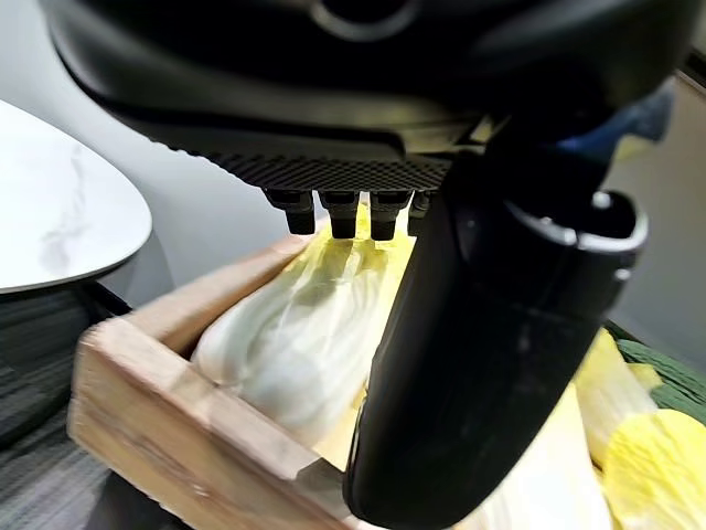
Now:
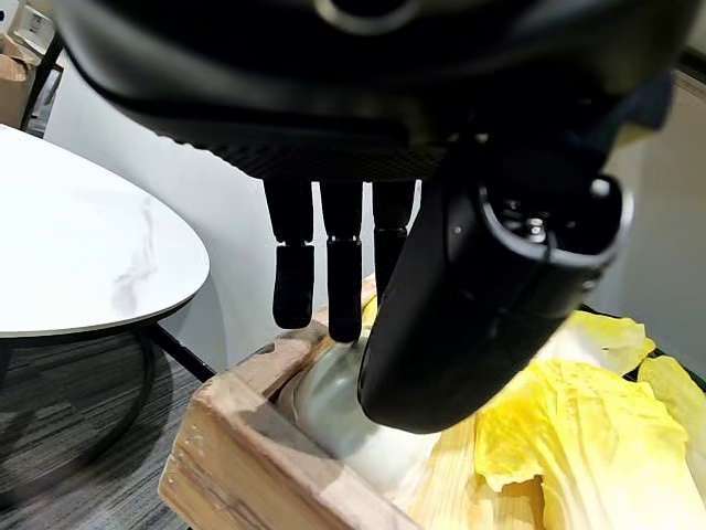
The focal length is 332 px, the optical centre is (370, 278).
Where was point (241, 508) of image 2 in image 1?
[147, 444]
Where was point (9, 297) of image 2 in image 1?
out of view
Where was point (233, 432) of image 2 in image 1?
[128, 376]
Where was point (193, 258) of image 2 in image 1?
[133, 213]
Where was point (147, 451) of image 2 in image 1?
hidden
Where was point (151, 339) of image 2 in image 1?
[96, 300]
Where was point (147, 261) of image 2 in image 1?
[79, 216]
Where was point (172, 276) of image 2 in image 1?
[109, 233]
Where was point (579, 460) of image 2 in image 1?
hidden
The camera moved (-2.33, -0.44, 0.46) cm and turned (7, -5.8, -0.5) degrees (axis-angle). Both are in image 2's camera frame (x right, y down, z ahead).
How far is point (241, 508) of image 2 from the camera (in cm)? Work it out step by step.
Match in image 1: (147, 444)
Lens distortion: small
Corrected for the turn = (147, 444) rotated by (-7, 5.8, 0.5) degrees = (178, 484)
Shift in x = 178 - 241 = -63 px
Pixels from centre = 178 - 370 = -192 px
Depth = (focal length × move right - pixels from centre × move ahead) / shift = (332 × (-2.33) - (-192) × 0.46) / (-63) = (-773.56 - (-88.32)) / (-63) = -685.24 / (-63) = 10.9 cm
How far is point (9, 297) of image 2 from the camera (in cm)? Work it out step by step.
Match in image 1: out of view, so can't triangulate
Estimated depth ≈ 40.1 cm
